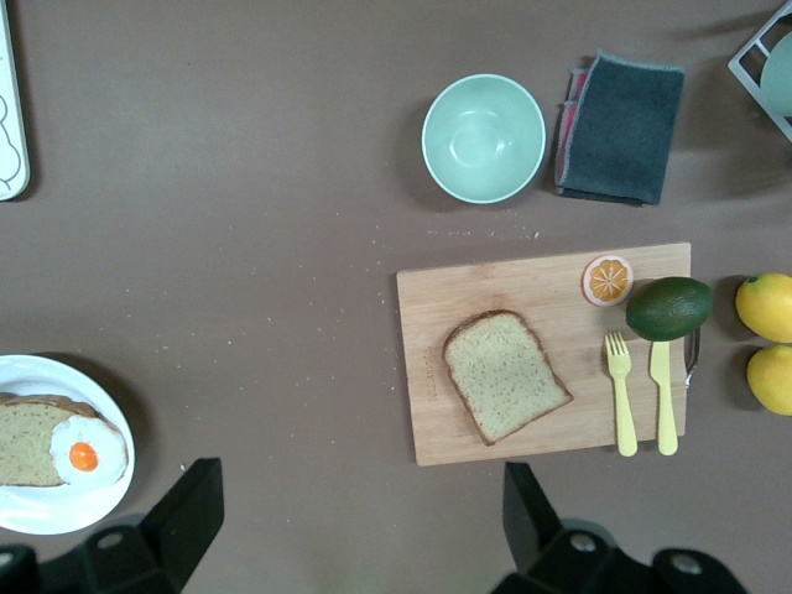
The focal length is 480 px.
Input: Going by the photo, to move the white plate seen at <31, 510> to where the wooden cutting board seen at <540, 287> is, would you go right or left?
A. left B. right
Output: B. right
Input: Given a maximum jaw aperture of 5.4 centimetres, is the egg too wide to be grasped between the jaws?
A. Yes B. No
Output: A. Yes
Input: Which direction, right or left, would a robot push the wooden cutting board seen at <540, 287> to get it to the egg?
A. left B. right
Output: A. left
Input: Is the white plate seen at <31, 510> down or up from the wooden cutting board seen at <540, 287>, going by the image?
A. up B. down
Output: B. down
